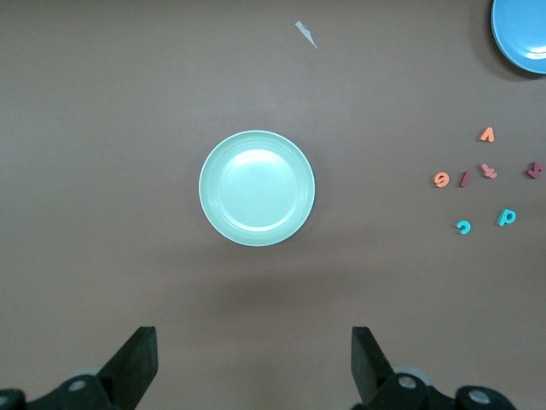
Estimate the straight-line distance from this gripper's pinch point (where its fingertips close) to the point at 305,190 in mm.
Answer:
424

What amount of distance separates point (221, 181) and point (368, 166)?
0.26 metres

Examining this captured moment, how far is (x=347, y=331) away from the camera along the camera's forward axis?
0.62m

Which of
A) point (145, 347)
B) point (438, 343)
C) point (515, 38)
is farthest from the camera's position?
point (438, 343)

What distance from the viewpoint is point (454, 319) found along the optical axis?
0.62m

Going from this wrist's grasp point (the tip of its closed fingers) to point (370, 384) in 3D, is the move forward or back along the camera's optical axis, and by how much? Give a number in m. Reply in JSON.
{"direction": "back", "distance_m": 0.045}

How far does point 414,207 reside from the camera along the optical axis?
1.953 feet

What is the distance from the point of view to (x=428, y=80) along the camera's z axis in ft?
1.86

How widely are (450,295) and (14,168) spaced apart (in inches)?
32.39

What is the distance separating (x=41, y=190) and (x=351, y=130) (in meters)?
0.56

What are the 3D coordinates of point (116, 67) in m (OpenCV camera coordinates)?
(-0.270, -0.240, 0.557)

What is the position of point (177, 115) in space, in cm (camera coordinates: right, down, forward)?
(-17.0, -16.0, 56.9)

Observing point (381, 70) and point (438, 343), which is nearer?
point (381, 70)

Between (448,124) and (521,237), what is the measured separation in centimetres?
25.2

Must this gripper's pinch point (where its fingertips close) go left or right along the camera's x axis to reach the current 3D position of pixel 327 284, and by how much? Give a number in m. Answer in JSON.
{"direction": "right", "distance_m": 0.105}

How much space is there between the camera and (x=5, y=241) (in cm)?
59.2

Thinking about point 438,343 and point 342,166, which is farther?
point 438,343

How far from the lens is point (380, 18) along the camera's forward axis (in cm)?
55.3

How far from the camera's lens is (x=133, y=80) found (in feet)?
1.84

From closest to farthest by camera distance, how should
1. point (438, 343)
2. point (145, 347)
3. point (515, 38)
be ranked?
1. point (145, 347)
2. point (515, 38)
3. point (438, 343)

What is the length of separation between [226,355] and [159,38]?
1.898 feet

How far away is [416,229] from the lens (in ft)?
1.97

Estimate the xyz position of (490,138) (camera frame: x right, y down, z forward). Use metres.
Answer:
(0.378, -0.123, 0.575)

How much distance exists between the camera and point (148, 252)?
0.60 metres

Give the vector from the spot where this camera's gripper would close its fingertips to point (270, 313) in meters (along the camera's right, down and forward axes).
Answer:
(0.000, 0.134, 0.452)

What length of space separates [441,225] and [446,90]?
0.785 feet
